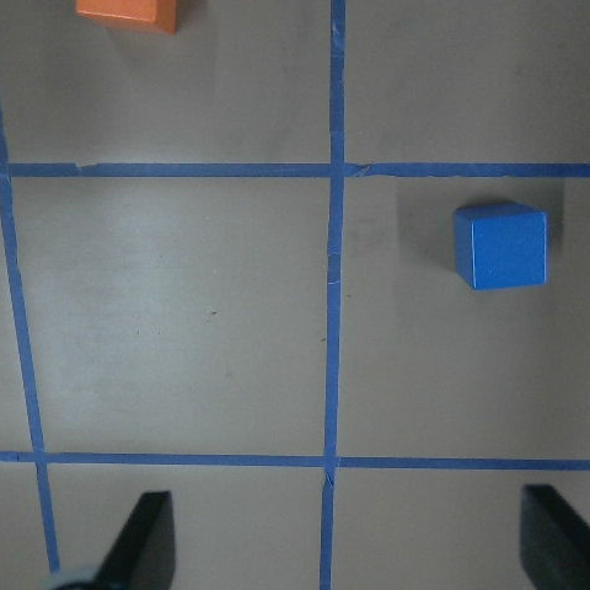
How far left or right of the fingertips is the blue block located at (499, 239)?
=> 11.6 cm right
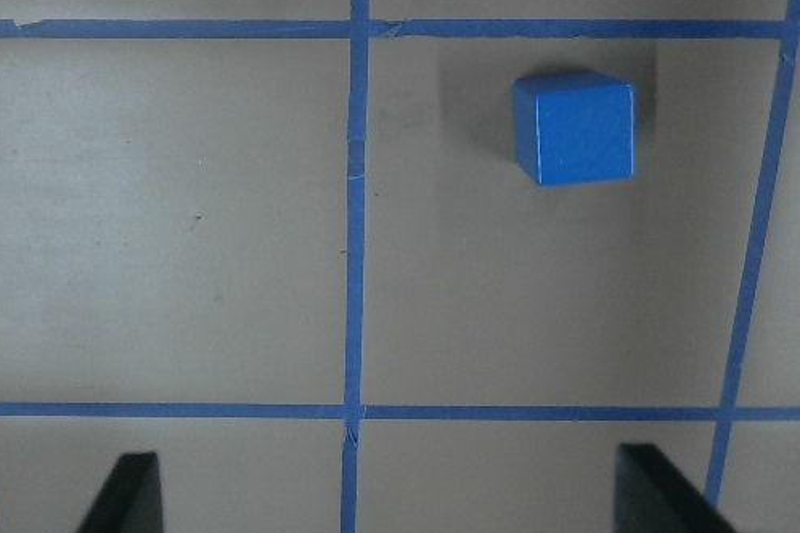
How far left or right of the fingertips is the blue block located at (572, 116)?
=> 10.8 cm right
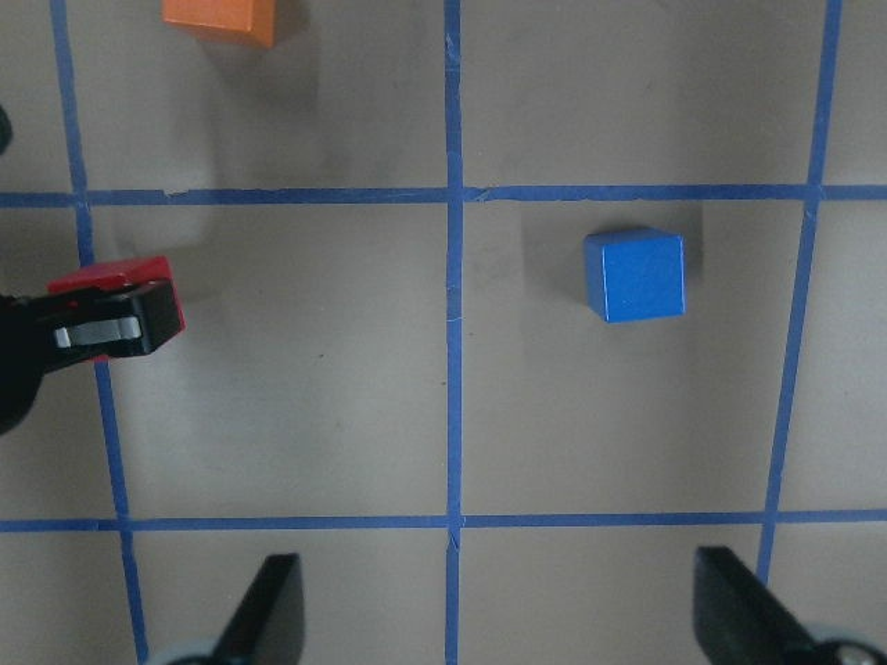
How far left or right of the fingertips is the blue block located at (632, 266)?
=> 9.8 cm right
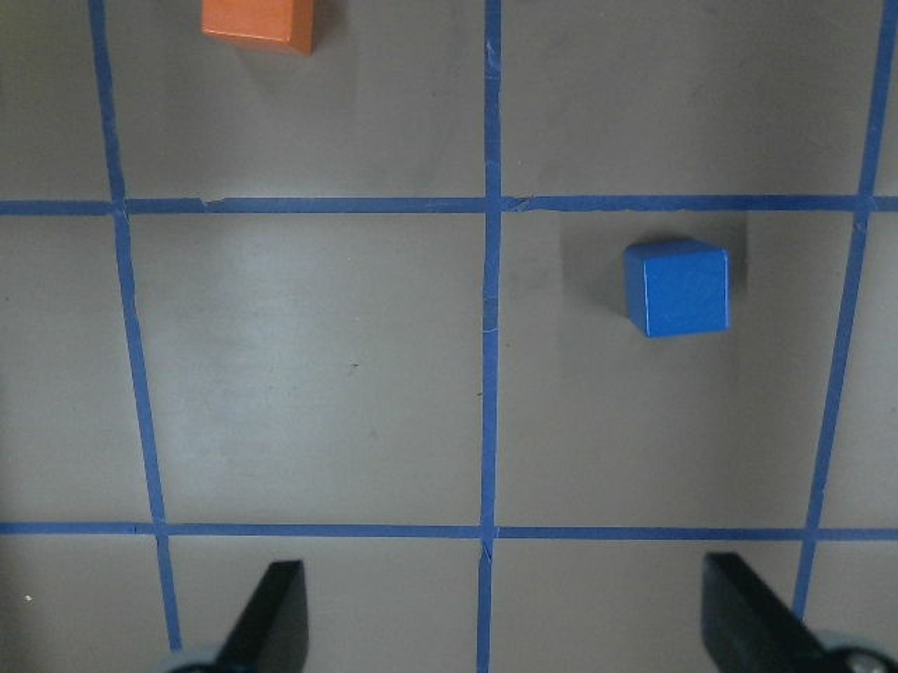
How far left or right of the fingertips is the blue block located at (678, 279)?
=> 11.9 cm right
